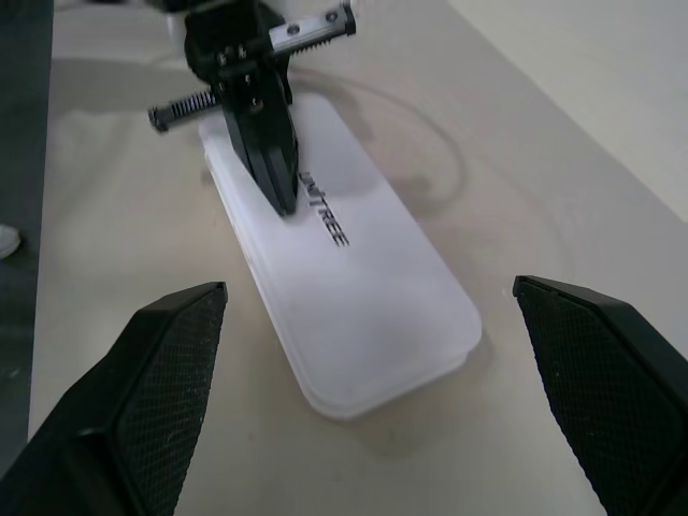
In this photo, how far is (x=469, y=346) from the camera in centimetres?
19.0

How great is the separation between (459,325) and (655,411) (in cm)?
13.5

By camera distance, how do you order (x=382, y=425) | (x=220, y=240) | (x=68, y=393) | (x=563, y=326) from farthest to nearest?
1. (x=220, y=240)
2. (x=382, y=425)
3. (x=563, y=326)
4. (x=68, y=393)

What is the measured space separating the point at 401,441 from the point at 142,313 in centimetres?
12.8

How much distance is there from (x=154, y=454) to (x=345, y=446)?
117 millimetres

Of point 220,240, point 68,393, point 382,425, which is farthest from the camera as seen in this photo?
point 220,240

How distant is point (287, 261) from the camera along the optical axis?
0.680 feet

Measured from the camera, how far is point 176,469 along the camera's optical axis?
7.1 cm

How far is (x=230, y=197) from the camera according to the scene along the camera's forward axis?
232 millimetres

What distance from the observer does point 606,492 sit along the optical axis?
68 millimetres

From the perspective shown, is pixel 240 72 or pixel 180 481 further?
pixel 240 72

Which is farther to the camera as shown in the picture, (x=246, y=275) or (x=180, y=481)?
(x=246, y=275)

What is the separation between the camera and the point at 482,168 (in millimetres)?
270

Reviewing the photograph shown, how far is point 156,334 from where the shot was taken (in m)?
0.069

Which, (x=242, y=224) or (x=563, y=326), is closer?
(x=563, y=326)

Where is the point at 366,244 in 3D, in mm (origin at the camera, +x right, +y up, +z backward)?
(14, 6, -213)

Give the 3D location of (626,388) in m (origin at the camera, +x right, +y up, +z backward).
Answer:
(0.044, -0.020, -0.064)

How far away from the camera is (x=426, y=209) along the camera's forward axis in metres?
0.240

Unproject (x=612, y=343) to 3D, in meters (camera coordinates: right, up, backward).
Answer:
(0.044, -0.014, -0.068)

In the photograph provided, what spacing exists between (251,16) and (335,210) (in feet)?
0.332

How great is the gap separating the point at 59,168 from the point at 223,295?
22.8 centimetres

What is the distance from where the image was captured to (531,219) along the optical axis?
0.806 ft

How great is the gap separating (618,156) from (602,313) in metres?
0.280
